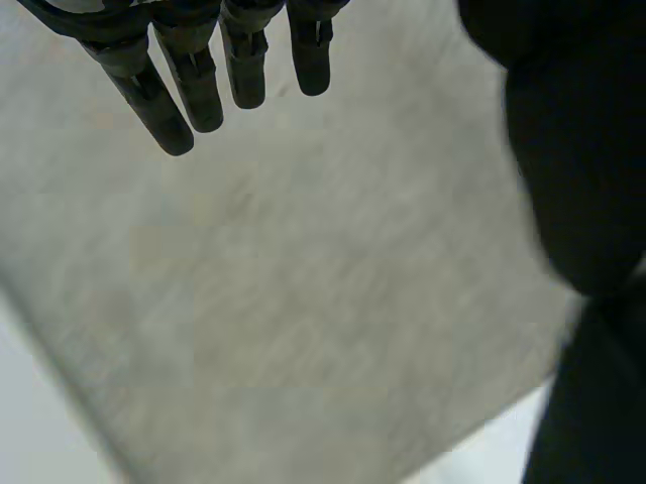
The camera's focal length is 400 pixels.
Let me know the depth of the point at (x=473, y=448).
46.8 cm
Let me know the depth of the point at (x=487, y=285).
49.7 cm
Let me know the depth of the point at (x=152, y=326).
49.9 cm
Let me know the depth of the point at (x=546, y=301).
49.6 cm
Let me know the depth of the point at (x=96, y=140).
50.1 cm
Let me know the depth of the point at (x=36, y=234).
50.2 cm
